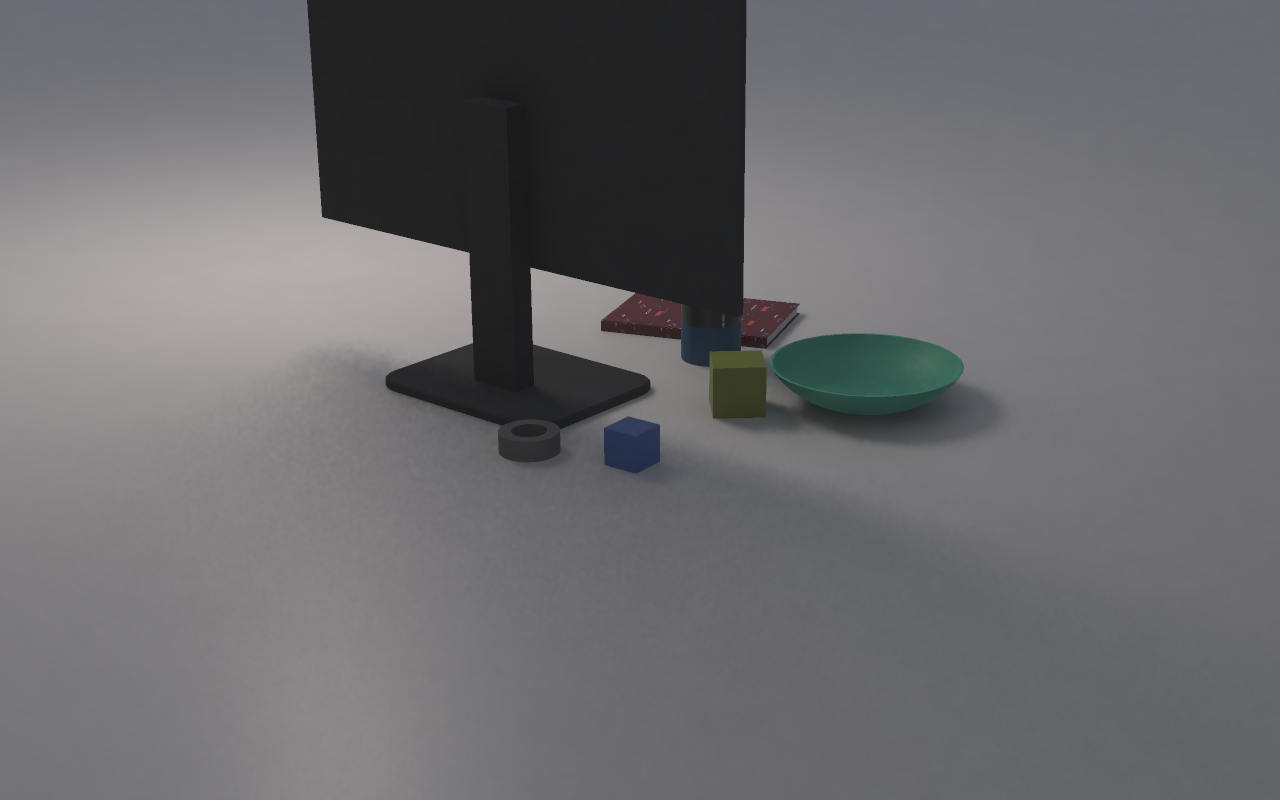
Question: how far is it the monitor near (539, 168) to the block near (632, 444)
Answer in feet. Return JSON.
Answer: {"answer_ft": 0.9}

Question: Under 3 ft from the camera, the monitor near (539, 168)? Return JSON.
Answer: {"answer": false}

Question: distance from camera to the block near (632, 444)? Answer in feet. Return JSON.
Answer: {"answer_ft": 5.2}

